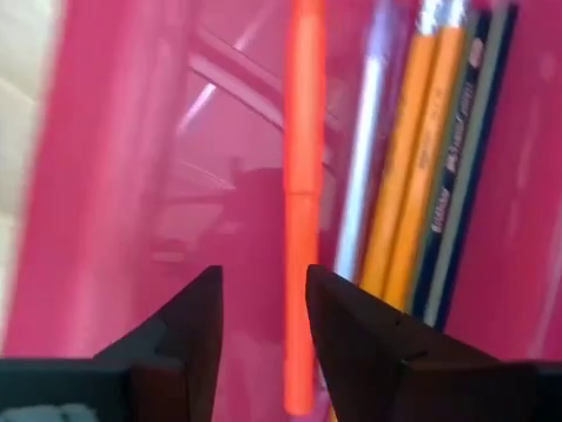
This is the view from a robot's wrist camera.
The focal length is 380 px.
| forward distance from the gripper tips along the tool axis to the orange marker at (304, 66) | 2.7 centimeters |
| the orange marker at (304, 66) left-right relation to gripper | right |
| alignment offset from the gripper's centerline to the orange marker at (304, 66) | right: 1.3 centimeters / up: 5.7 centimeters |
